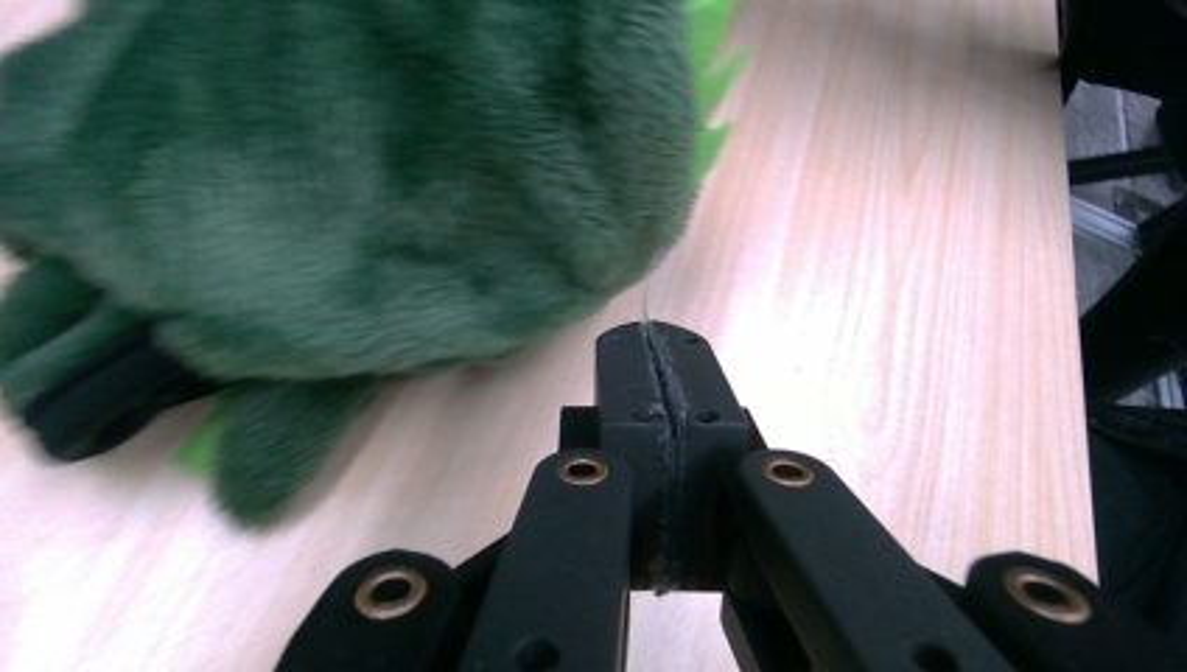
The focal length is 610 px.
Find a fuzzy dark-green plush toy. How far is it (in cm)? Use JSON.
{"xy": [348, 183], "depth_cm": 10.5}
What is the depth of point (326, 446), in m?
0.136
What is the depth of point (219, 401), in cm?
13.5
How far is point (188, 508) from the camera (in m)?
0.128
